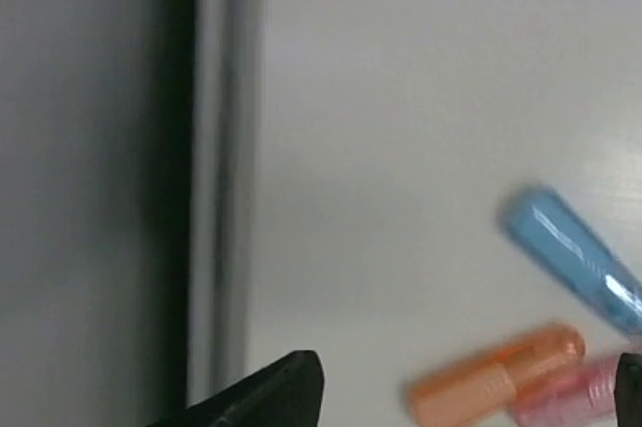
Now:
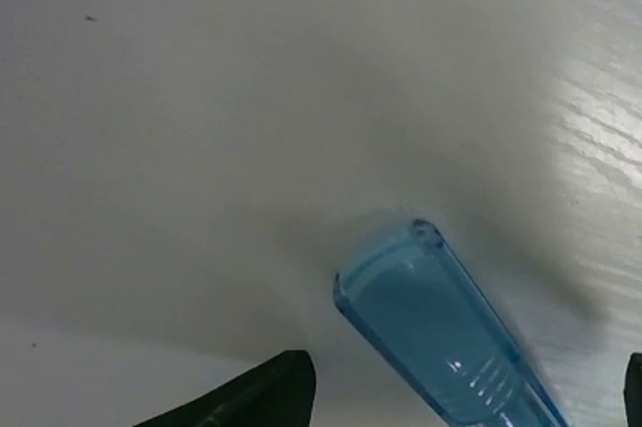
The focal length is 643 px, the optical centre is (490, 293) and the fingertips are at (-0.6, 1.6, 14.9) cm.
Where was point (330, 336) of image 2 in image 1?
[501, 257]
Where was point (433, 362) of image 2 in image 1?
[566, 253]
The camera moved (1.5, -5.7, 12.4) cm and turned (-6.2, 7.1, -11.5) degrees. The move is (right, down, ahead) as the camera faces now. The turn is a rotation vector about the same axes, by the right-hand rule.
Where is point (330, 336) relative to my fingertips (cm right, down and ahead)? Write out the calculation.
In image 1: (501, 257)
Lens distortion: small
Without the rotation = (501, 257) rotated by (6.2, -7.1, 11.5) degrees = (435, 181)
Shift in y = 181 − 336 = -155 px
Pixels from centre = 181 − 293 = -112 px
Depth = (focal length × move down − pixels from centre × move ahead) ÷ shift = (643 × (-5.7) − (-112) × 12.4) ÷ (-155) = (-3665.1 − (-1388.8)) ÷ (-155) = -2276.3 ÷ (-155) = 14.7 cm
Right of the camera = (x − centre x) × depth ÷ focal length = (330 − 490) × 14.7 ÷ 643 = -3.7 cm
Down from the camera = (y − centre y) × depth ÷ focal length = (336 − 293) × 14.7 ÷ 643 = 1.0 cm
Offset = (right, down, depth) − fingertips = (-3.7, 1.0, 14.7) − (-0.6, 1.6, 14.9) = (-3.1, -0.6, -0.2) cm
Would the fingertips close on that exact spot? maybe
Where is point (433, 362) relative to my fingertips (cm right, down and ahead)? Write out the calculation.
In image 1: (566, 253)
Lens distortion: small
Without the rotation = (566, 253) rotated by (6.2, -7.1, 11.5) degrees = (500, 191)
Shift in y = 191 − 362 = -171 px
Pixels from centre = 191 − 293 = -102 px
Depth = (focal length × move down − pixels from centre × move ahead) ÷ shift = (643 × (-5.7) − (-102) × 12.4) ÷ (-171) = (-3665.1 − (-1264.8)) ÷ (-171) = -2400.3 ÷ (-171) = 14.0 cm
Right of the camera = (x − centre x) × depth ÷ focal length = (433 − 490) × 14.0 ÷ 643 = -1.2 cm
Down from the camera = (y − centre y) × depth ÷ focal length = (362 − 293) × 14.0 ÷ 643 = 1.5 cm
Offset = (right, down, depth) − fingertips = (-1.2, 1.5, 14.0) − (-0.6, 1.6, 14.9) = (-0.6, -0.1, -0.9) cm
Would the fingertips close on that exact spot? yes
